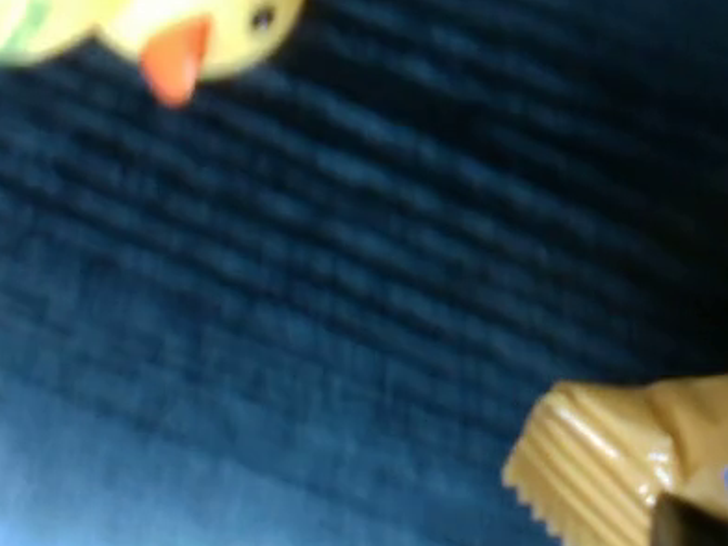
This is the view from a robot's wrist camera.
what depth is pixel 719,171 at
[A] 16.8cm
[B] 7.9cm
A
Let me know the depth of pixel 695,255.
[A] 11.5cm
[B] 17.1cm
B
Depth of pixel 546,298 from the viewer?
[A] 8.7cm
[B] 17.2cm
B
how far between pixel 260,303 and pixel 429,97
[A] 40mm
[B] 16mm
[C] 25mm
A
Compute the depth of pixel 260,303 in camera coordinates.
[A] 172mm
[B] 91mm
A
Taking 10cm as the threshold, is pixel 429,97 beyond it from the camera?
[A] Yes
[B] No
A
